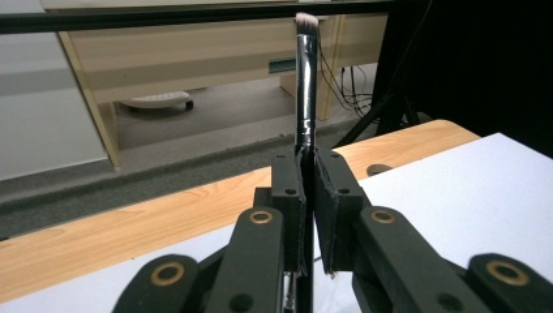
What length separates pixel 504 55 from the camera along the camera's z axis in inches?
40.16

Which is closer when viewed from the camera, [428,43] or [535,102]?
[535,102]

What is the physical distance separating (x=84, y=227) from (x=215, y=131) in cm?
131.5

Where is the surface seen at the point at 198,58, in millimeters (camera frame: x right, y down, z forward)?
(-343, -432, 1238)

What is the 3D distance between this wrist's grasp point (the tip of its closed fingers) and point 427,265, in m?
0.065

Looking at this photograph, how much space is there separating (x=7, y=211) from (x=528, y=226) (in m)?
1.565

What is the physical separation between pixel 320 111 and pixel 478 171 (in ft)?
4.586

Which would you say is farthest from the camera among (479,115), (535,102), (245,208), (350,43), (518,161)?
(350,43)

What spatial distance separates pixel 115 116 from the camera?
1685mm

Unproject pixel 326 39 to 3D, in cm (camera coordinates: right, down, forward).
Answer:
(25.9, -61.0, 147.6)

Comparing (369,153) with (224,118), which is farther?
(224,118)

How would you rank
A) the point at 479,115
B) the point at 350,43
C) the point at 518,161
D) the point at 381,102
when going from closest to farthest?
the point at 518,161 < the point at 479,115 < the point at 381,102 < the point at 350,43

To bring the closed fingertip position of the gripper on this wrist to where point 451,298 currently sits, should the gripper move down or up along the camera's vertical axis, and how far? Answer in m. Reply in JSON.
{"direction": "down", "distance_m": 0.016}

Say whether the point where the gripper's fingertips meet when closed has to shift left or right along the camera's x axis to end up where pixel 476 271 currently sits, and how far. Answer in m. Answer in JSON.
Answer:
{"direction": "right", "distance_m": 0.028}

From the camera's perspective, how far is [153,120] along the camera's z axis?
1.682 m

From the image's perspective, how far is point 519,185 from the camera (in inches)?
15.27

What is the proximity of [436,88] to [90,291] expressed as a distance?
1.452 meters

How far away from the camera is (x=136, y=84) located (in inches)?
46.45

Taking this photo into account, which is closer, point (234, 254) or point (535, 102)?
point (234, 254)

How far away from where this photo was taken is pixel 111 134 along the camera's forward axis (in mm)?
1341

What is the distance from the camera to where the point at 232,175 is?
4.346 ft

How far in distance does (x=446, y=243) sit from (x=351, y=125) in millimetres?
1537

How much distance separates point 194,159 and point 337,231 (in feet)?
4.570

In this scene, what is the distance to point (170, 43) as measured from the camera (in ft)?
3.761

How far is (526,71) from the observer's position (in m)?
0.973

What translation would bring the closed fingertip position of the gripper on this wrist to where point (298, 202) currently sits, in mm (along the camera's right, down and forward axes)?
(-4, 5, -39)

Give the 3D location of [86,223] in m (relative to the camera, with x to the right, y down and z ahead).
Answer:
(-0.224, 0.079, 0.330)
